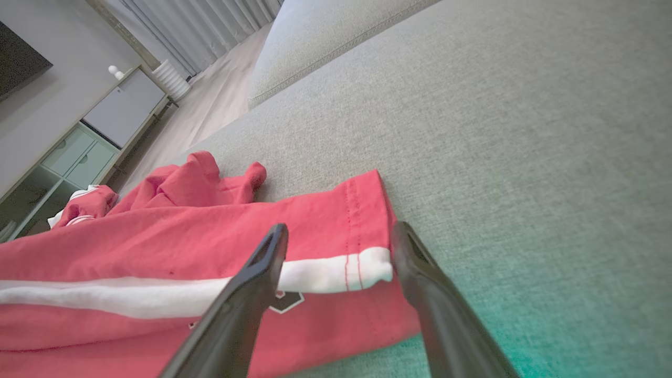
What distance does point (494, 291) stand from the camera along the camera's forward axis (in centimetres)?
9.6

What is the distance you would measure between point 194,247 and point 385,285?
0.340 feet

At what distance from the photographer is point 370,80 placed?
0.718 feet

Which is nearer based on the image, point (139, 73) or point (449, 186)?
point (449, 186)

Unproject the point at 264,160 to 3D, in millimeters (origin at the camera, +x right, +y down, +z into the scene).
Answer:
(-62, -42, 223)

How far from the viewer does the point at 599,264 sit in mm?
85

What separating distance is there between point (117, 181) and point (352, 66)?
267.6 centimetres

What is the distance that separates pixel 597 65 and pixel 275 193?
0.654ft

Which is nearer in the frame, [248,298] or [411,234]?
[248,298]

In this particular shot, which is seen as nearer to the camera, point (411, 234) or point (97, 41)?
point (411, 234)

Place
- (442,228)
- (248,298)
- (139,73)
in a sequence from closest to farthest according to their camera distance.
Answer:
1. (248,298)
2. (442,228)
3. (139,73)

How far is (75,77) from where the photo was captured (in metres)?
2.14

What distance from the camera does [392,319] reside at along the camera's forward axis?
4.13 inches

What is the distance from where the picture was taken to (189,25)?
3.03 meters

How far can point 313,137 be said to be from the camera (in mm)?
207

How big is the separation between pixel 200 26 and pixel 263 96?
3.54 meters

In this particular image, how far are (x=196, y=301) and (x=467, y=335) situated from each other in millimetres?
113

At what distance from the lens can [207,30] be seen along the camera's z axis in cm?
307.8

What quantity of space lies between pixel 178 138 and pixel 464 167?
7.621ft

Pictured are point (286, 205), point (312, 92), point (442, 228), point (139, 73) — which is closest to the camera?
point (442, 228)

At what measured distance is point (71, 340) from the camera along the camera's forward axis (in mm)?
138

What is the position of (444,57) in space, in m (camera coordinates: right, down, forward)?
(0.080, -0.113, 0.188)

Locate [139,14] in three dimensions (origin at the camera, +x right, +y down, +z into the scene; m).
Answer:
(-2.309, -2.297, 2.897)
